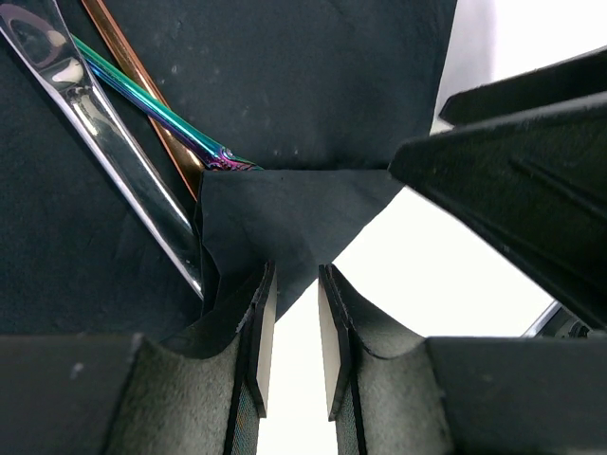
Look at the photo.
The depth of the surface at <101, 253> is 12.2 centimeters.
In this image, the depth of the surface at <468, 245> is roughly 22.5 centimeters.
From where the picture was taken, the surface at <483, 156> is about 10.4 centimeters away.
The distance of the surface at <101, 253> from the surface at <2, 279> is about 2.7 centimeters.
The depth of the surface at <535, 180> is 9.9 centimeters.
